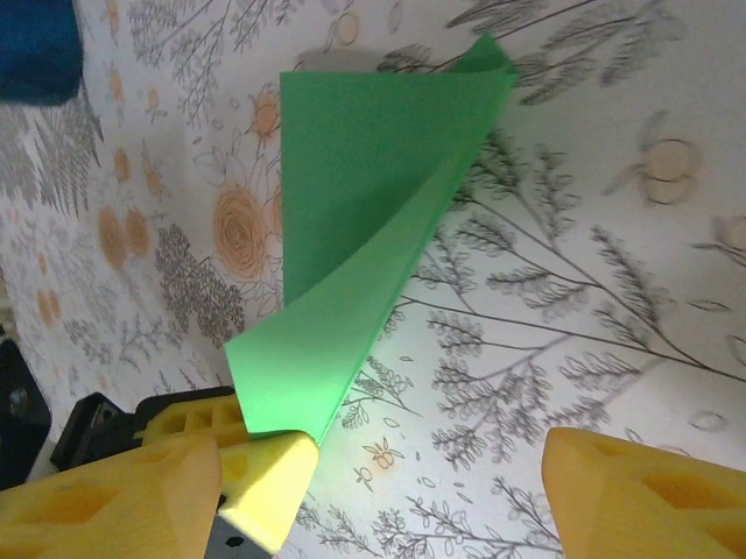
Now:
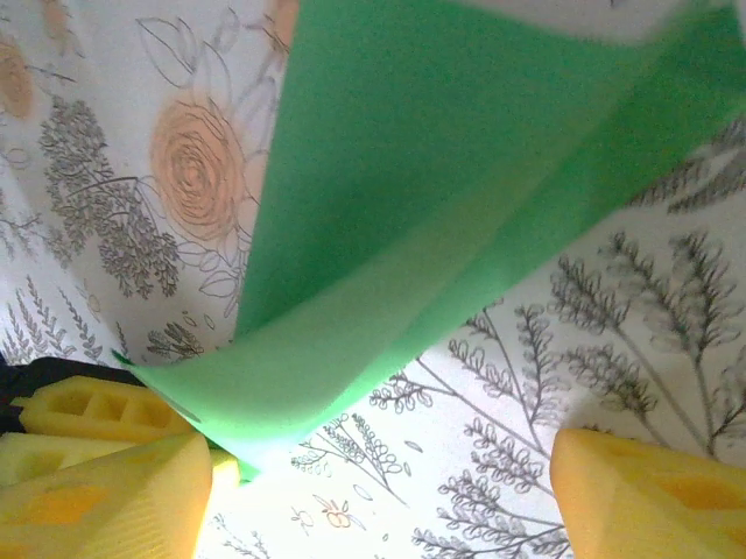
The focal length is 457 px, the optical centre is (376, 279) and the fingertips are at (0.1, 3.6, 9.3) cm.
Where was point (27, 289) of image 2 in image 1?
[160, 381]
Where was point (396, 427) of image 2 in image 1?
[392, 350]
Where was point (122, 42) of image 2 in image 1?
[188, 176]
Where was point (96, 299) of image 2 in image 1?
[201, 363]
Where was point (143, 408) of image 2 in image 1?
[227, 412]
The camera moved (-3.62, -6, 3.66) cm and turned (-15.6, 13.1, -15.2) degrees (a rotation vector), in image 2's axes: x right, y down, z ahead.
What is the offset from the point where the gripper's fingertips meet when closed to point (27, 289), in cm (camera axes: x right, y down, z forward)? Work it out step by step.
Same point in image 1: (160, 381)
Lens distortion: small
Without the rotation = (160, 381) rotated by (15.6, -13.1, 15.2) degrees = (11, 178)
Shift in y = 178 - 289 = -111 px
Pixels from centre = 178 - 279 = -101 px
Depth = (focal length * move down - pixels from centre * move ahead) / shift = (457 * (-6) - (-101) * 3.66) / (-111) = (-2742 - (-369.66)) / (-111) = -2372.34 / (-111) = 21.4 cm
Right of the camera ≈ -16.6 cm
Down from the camera ≈ 0.5 cm
From the fingertips = (right, down, depth) - fingertips = (-16.6, 0.5, 21.4) - (0.1, 3.6, 9.3) = (-16.7, -3.1, 12.1) cm
If I closed now, would that point be between the fingertips? no
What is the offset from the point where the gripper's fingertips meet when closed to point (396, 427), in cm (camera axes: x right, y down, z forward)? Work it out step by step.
Same point in image 1: (392, 350)
Lens distortion: small
Without the rotation = (392, 350) rotated by (15.6, -13.1, 15.2) degrees = (284, 213)
Shift in y = 213 - 427 = -214 px
Pixels from centre = 213 - 279 = -66 px
Depth = (focal length * move down - pixels from centre * move ahead) / shift = (457 * (-6) - (-66) * 3.66) / (-214) = (-2742 - (-241.56)) / (-214) = -2500.44 / (-214) = 11.7 cm
Right of the camera = (x - centre x) * depth / focal length = (396 - 376) * 11.7 / 457 = 0.5 cm
Down from the camera = (y - centre y) * depth / focal length = (427 - 279) * 11.7 / 457 = 3.8 cm
From the fingertips = (right, down, depth) - fingertips = (0.5, 3.8, 11.7) - (0.1, 3.6, 9.3) = (0.4, 0.2, 2.4) cm
If I closed now, would that point be between the fingertips? no
